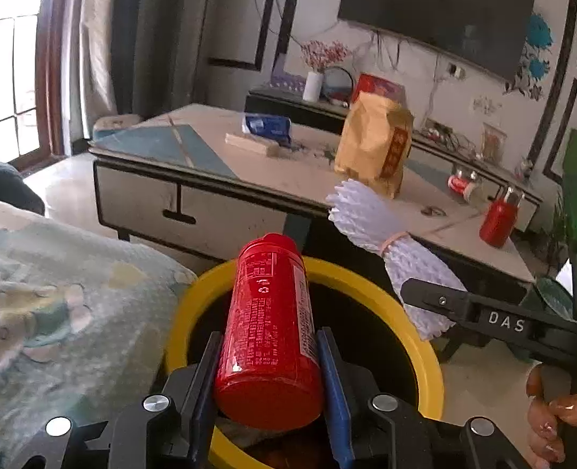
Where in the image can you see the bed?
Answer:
(54, 309)
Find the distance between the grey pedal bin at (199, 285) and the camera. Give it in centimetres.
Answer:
No grey pedal bin in view, so I can't say.
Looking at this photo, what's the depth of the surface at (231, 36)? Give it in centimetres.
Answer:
That's 210.7 cm.
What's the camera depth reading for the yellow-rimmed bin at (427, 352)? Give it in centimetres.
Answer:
About 31.7 cm from the camera.
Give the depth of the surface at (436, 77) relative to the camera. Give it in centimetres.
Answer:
It's roughly 187.0 cm from the lens.
